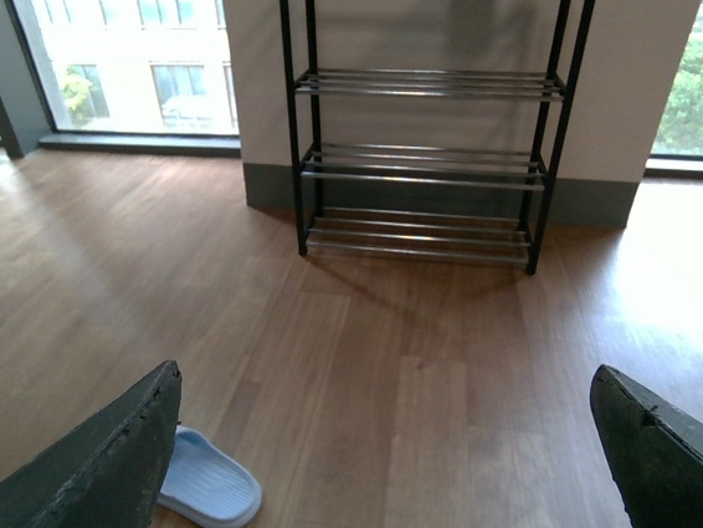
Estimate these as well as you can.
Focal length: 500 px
Does the camera see the surface at [492, 382] from a shorter distance than the surface at [0, 265]? (yes/no)
=> Yes
Tell me the distance between the camera and the surface at [652, 234].
=> The depth is 1194 millimetres.
distance from camera to the surface at [404, 523]?
=> 592 millimetres or so.
Identify whichever of the surface at [476, 482] and the surface at [222, 198] lies farther from the camera.
=> Probably the surface at [222, 198].
Depth to the surface at [191, 191], please.
=> It's 1377 millimetres away.
